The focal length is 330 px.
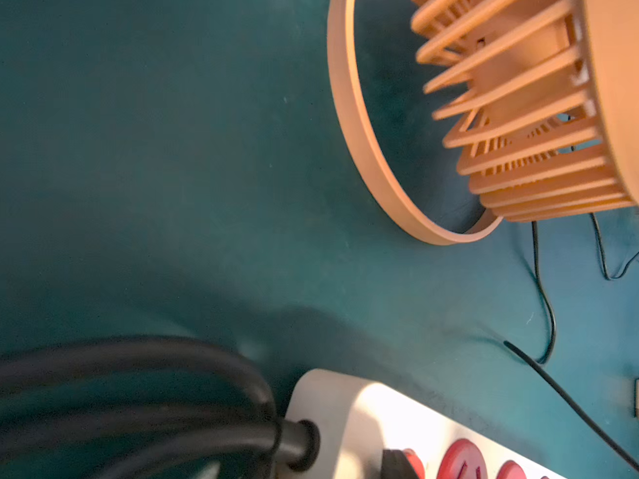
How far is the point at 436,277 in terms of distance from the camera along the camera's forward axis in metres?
0.159

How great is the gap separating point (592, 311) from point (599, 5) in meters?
0.309

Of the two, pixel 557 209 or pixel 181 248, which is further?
pixel 557 209

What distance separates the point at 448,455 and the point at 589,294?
10.68 inches

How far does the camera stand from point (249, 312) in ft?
0.341

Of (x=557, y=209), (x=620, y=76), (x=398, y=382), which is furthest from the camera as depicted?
(x=398, y=382)

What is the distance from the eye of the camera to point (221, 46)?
0.105 metres

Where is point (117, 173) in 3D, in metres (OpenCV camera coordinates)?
(-0.051, -0.015, 0.087)

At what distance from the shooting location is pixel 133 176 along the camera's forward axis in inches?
3.48

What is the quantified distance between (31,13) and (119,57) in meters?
0.017

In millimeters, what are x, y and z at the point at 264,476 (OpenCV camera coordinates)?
(-13, 54, 77)

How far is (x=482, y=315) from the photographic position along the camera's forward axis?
0.595 ft

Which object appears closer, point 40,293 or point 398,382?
point 40,293

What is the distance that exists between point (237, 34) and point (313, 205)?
5.5cm

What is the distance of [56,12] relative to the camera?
83 millimetres

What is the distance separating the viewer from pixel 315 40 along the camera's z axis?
12.5cm

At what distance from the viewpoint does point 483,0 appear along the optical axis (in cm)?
8.7

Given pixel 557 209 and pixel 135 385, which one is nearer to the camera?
pixel 135 385

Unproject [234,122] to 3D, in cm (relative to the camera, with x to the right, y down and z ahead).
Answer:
(-2.6, -3.3, 10.5)

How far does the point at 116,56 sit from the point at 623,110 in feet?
0.410

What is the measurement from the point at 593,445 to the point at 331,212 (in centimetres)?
34.5

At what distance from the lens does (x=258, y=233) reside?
107 millimetres

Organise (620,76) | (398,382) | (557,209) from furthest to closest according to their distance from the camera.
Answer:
(398,382), (557,209), (620,76)
